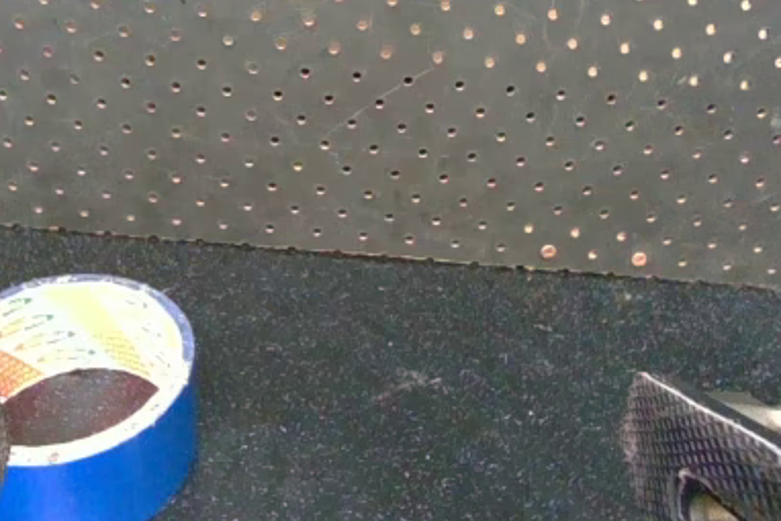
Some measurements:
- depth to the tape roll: 29 centimeters.
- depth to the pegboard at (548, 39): 32 centimeters.
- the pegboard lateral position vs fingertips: 9 centimeters to the right.
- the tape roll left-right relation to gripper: Left.
